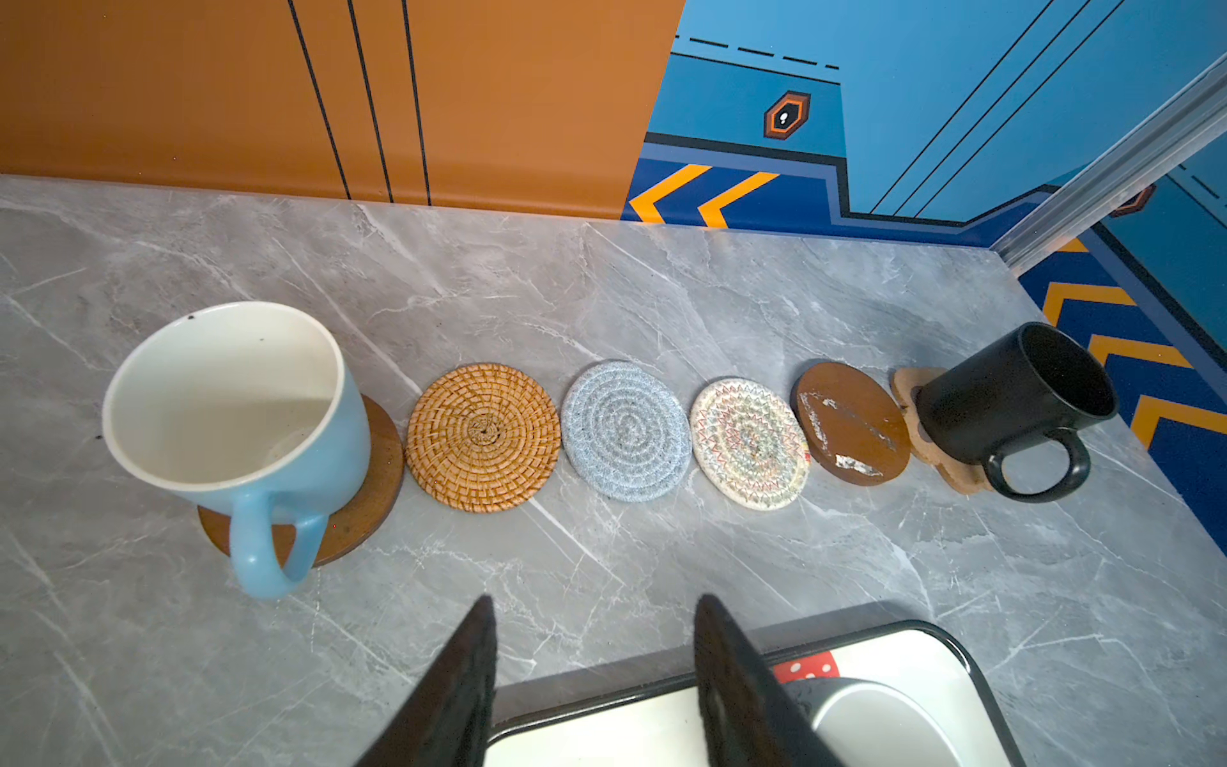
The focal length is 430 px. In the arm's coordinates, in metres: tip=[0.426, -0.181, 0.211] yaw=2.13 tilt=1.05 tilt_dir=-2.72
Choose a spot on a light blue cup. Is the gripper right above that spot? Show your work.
Light blue cup: pixel (181, 417)
Spot straight below the gripper: (517, 656)
Error right in the image ~ -0.166 m
Error up in the image ~ 0.085 m
Image right, in the arm's axes = (cos(yaw), sin(yaw)) = (cos(2.13), sin(2.13)) = (-0.531, 0.848)
Image up, in the arm's axes = (-sin(yaw), cos(yaw)) = (-0.848, -0.531)
Move = error right * image right + error up * image up = -0.166 * (-0.531, 0.848) + 0.085 * (-0.848, -0.531) = (0.016, -0.186) m
Target = tip + move = (0.426, -0.181) + (0.016, -0.186) = (0.442, -0.367) m
Length of the move = sqrt(0.016**2 + (-0.186)**2) = 0.187 m
Lined up (within 0.02 m)? 0.187 >= 0.02, so no
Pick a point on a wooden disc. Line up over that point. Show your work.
Wooden disc: pixel (850, 417)
Spot straight below the gripper: (517, 656)
Error right in the image ~ 0.274 m
Error up in the image ~ 0.168 m
Image right, in the arm's axes = (cos(yaw), sin(yaw)) = (cos(2.13), sin(2.13)) = (-0.531, 0.848)
Image up, in the arm's axes = (-sin(yaw), cos(yaw)) = (-0.848, -0.531)
Move = error right * image right + error up * image up = 0.274 * (-0.531, 0.848) + 0.168 * (-0.848, -0.531) = (-0.288, 0.143) m
Target = tip + move = (0.426, -0.181) + (-0.288, 0.143) = (0.138, -0.038) m
Length of the move = sqrt((-0.288)**2 + 0.143**2) = 0.322 m
Lined up before moving (within 0.02 m)? 0.322 >= 0.02, so no
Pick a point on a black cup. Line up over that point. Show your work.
Black cup: pixel (1029, 390)
Spot straight below the gripper: (517, 656)
Error right in the image ~ 0.358 m
Error up in the image ~ 0.156 m
Image right, in the arm's axes = (cos(yaw), sin(yaw)) = (cos(2.13), sin(2.13)) = (-0.531, 0.848)
Image up, in the arm's axes = (-sin(yaw), cos(yaw)) = (-0.848, -0.531)
Move = error right * image right + error up * image up = 0.358 * (-0.531, 0.848) + 0.156 * (-0.848, -0.531) = (-0.322, 0.221) m
Target = tip + move = (0.426, -0.181) + (-0.322, 0.221) = (0.104, 0.040) m
Length of the move = sqrt((-0.322)**2 + 0.221**2) = 0.391 m
Lined up before moving (within 0.02 m)? 0.391 >= 0.02, so no
